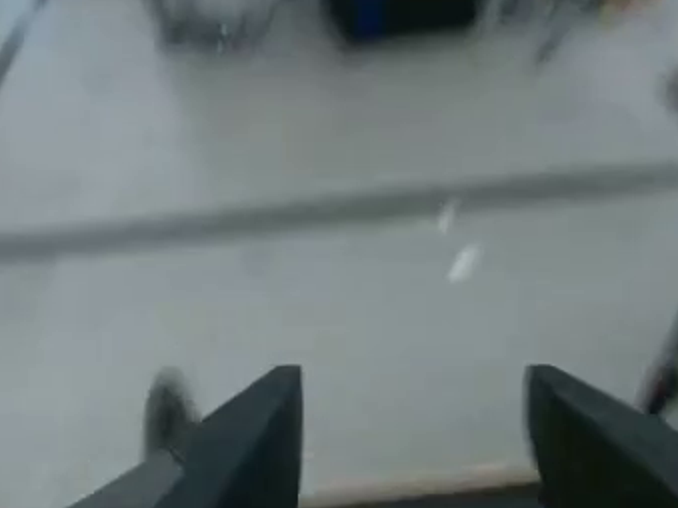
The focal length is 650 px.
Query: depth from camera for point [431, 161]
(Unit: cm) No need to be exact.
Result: Estimated at 181 centimeters.
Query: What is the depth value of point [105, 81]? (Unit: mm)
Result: Estimated at 2247 millimeters.
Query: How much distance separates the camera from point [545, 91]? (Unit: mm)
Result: I'd estimate 2006 millimeters.
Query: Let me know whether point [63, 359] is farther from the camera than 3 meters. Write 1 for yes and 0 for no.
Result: 0
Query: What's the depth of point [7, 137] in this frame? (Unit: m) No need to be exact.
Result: 2.06 meters, roughly.
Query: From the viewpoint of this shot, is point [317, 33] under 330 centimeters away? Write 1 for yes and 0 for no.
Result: 1
